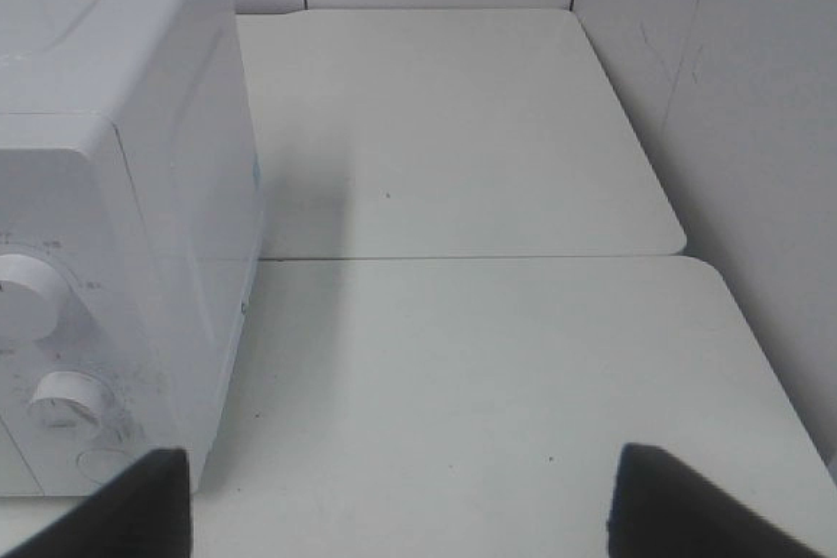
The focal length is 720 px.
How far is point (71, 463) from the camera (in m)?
0.416
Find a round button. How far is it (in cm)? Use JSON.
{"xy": [18, 298], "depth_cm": 31.0}
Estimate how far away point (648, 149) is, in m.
0.803
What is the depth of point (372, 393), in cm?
52.1
